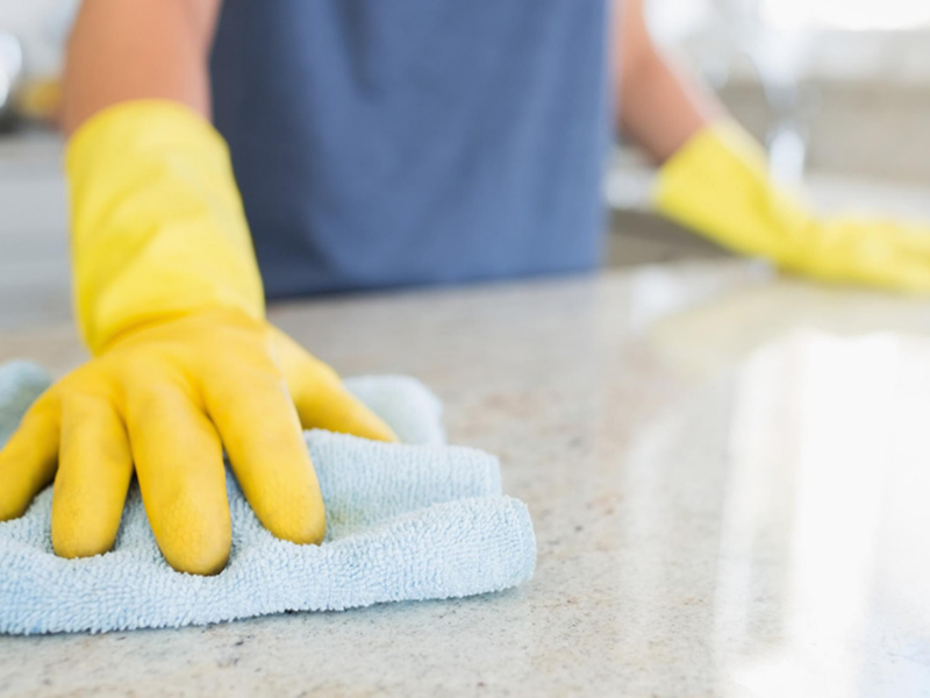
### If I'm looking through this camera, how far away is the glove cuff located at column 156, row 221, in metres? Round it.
0.76 metres

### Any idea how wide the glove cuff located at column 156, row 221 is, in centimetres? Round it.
12 centimetres

